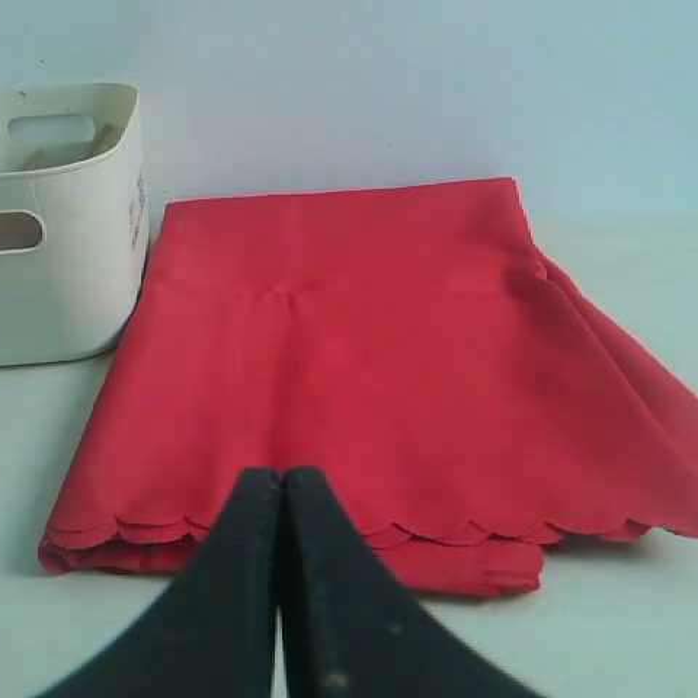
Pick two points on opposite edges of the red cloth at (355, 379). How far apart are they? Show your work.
True size ≈ 34.8 cm
Edge pixels: (113, 365), (696, 399)
Size in pixels = √((696 - 113)² + (399 - 365)²) = 584 px
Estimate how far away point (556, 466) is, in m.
0.380
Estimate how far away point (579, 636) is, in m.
0.308
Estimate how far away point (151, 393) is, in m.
0.439
